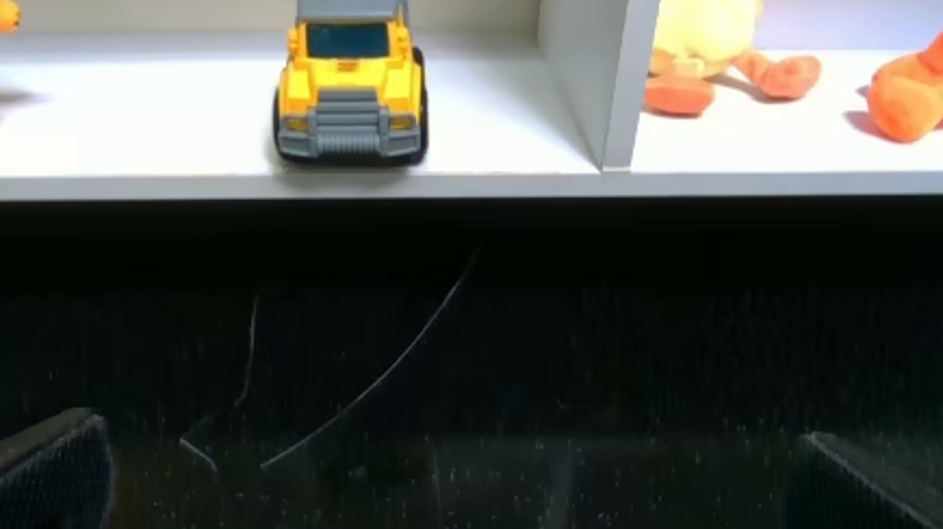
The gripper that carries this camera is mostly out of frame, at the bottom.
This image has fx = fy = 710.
To point directly at the yellow duck, which way does the arm need to shift in the wrist camera view, upward or downward? Format: JSON
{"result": "up"}
Estimate how much forward motion is left before the fingertips draw even with the yellow truck. (in centimetres) Format: JSON
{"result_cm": 19.0}
Does the direction the gripper faces take it within 5 centimetres of the yellow truck? Format: JSON
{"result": true}
In this wrist-cam shot, is the yellow duck on the left or the right side of the fingers? Format: JSON
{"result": "right"}
Tell me how far into the scene the yellow duck sits, measured from the camera. (in centimetres) Format: JSON
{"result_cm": 33.7}
